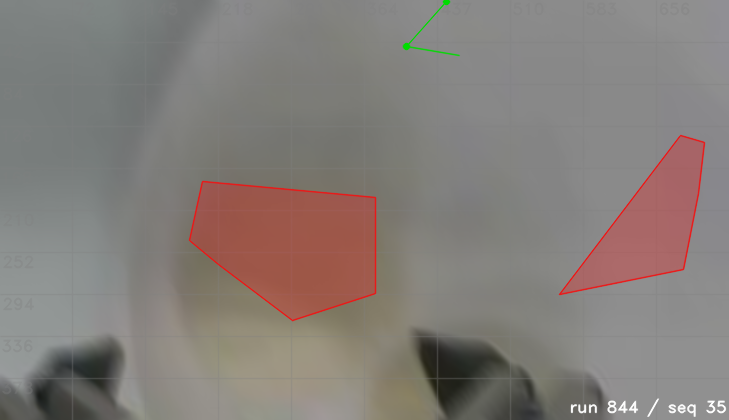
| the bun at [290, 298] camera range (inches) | 10.9 |
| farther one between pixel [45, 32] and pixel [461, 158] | pixel [461, 158] |
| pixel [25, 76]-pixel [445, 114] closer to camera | pixel [25, 76] |
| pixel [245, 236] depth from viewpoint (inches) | 10.6 |
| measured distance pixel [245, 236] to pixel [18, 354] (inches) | 3.8 |
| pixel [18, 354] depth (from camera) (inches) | 10.2 |
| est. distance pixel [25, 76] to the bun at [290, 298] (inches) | 5.0 |
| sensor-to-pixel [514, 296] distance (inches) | 11.9 |
